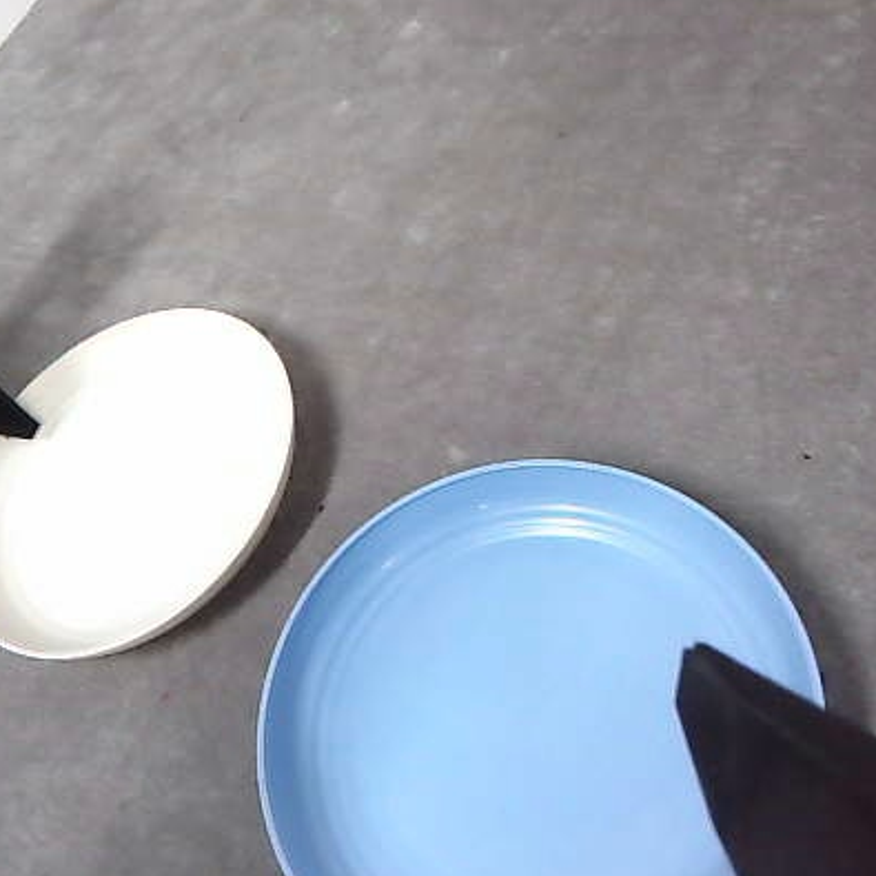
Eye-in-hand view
Your fingertips get to the blue plate seen at 535,721 if you move the hand 8.2 cm right, 15.7 cm down and 19.9 cm forward.
Depth-wise, along the approach, the white plate seen at 127,484 lies in front of the fingers by 37.2 cm.
Relative to the gripper, the white plate seen at 127,484 is on the left.
